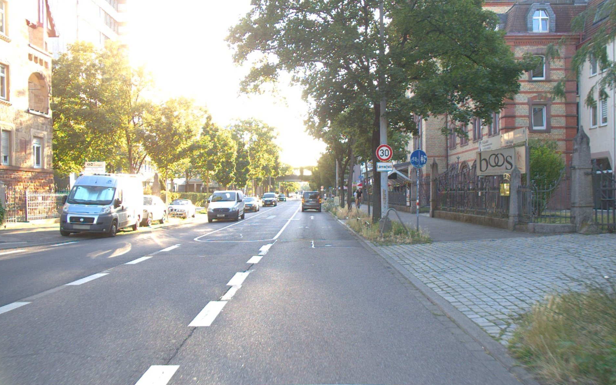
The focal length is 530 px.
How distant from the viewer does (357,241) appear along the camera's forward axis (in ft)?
56.5

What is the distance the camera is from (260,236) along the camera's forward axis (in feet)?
63.6

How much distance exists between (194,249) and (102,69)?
34212 millimetres

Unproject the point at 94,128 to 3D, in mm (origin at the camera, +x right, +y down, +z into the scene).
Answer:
(-17516, -5011, 43279)

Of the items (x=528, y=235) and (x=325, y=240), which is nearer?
(x=528, y=235)

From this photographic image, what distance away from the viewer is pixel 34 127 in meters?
33.2

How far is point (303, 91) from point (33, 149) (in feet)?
63.3

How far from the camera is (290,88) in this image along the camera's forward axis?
26.5m

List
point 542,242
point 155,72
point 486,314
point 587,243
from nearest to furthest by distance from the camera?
point 486,314 → point 587,243 → point 542,242 → point 155,72

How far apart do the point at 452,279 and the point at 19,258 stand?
1097 cm

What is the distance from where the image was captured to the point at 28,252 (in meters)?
15.5

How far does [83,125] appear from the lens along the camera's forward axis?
45.3 m

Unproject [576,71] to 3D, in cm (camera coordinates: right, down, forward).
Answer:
(573, -246, 1117)

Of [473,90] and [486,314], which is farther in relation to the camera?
[473,90]

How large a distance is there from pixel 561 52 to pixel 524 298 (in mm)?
4129

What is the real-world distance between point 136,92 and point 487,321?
44.4m

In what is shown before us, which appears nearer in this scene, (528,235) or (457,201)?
(528,235)

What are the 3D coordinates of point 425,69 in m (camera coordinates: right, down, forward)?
(5.02, -4.99, 22.39)

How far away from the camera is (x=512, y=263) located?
10.1 meters

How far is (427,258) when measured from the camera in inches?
462

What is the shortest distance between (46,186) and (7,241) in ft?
54.8

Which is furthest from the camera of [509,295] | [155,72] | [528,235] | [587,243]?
[155,72]

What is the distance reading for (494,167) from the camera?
72.2ft
